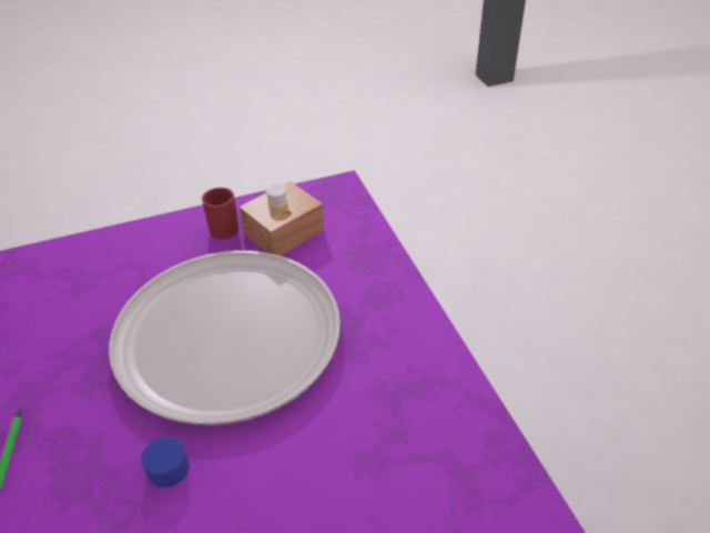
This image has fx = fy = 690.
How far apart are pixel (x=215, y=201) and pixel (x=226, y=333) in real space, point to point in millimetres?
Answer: 229 mm
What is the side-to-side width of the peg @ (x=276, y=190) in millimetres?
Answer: 27 mm
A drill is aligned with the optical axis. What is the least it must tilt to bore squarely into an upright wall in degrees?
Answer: 43°
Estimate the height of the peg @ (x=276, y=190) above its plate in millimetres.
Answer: 21 mm
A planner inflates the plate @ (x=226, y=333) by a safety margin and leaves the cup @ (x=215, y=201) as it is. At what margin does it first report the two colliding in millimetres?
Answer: 50 mm
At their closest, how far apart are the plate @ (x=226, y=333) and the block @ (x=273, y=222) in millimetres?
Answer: 12 mm
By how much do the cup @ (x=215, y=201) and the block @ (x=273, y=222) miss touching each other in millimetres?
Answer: 7 mm
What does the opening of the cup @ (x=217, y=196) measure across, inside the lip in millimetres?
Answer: 38 mm
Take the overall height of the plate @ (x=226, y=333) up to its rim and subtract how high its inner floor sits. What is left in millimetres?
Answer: 15 mm
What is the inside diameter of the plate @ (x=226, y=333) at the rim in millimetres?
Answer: 269 mm
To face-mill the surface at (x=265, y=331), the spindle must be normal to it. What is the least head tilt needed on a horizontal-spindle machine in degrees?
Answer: 90°
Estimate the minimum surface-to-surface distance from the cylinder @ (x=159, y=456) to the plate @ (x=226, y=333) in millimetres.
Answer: 25 mm
